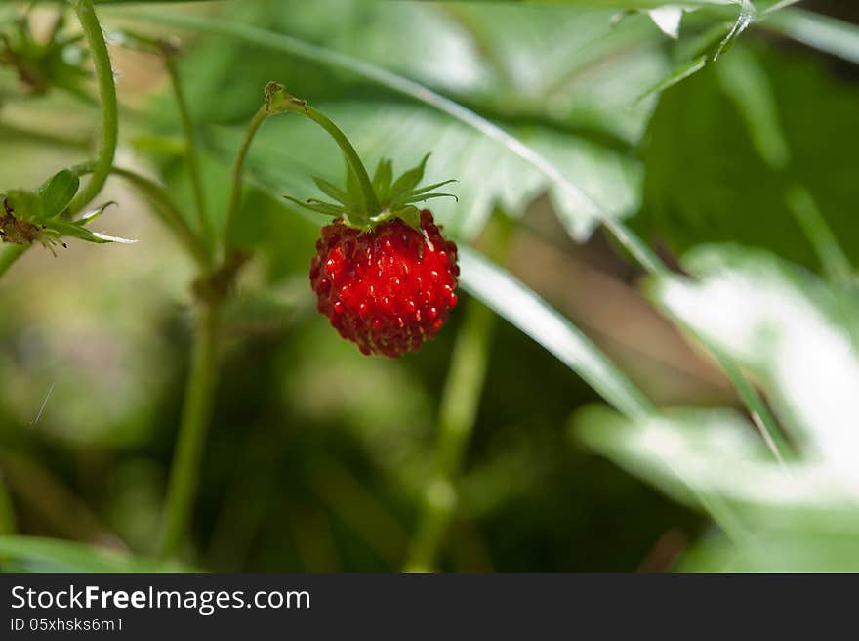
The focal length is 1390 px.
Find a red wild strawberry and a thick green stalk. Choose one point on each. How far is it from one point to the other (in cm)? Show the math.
Red wild strawberry: pixel (383, 262), depth ≈ 10.2 cm
Thick green stalk: pixel (453, 435), depth ≈ 15.7 cm
Gap across the image ≈ 1.8 cm
Depth gap = 15.7 − 10.2 = 5.5 cm
Distance = √(gap across the image² + depth gap²) = √(1.8² + 5.5²) = 5.8 cm
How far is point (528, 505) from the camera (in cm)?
17.5
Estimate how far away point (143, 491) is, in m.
0.173
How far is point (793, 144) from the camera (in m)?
0.154
